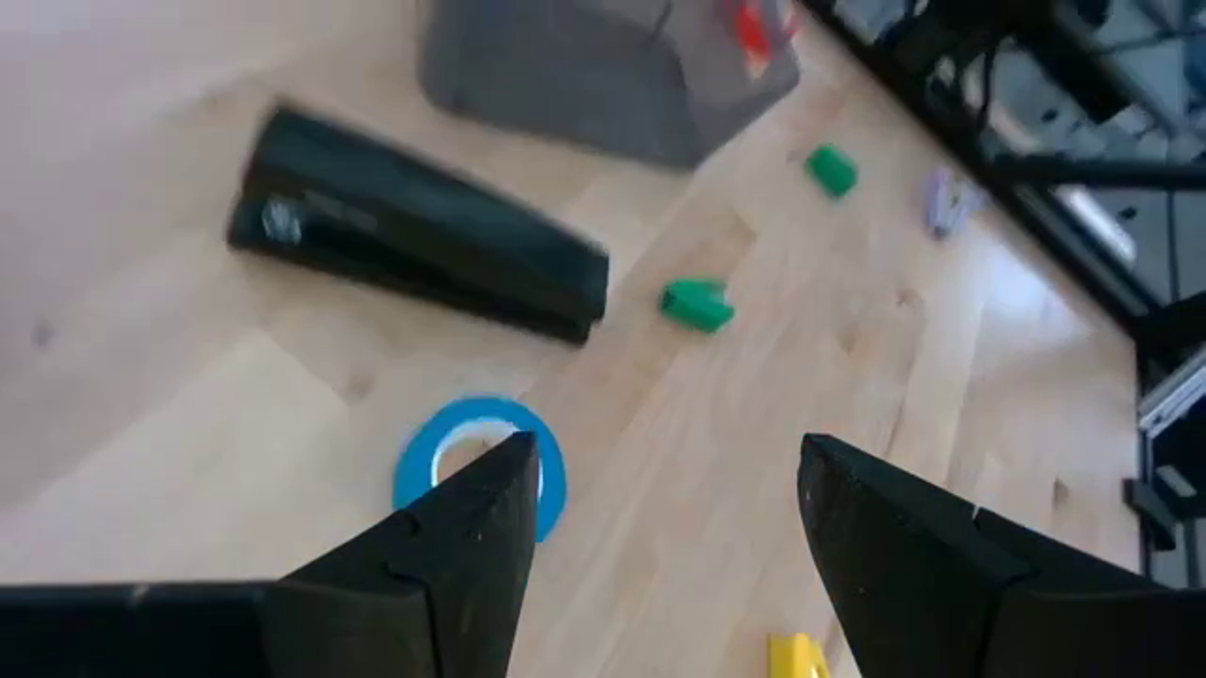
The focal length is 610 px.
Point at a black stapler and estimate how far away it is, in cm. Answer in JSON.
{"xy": [349, 208], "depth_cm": 21.6}
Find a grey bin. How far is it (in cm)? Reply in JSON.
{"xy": [617, 76], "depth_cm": 30.9}
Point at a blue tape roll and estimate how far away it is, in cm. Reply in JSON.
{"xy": [483, 415], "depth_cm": 23.2}
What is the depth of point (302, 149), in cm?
20.6
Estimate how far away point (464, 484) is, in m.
0.083
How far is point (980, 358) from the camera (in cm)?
45.5
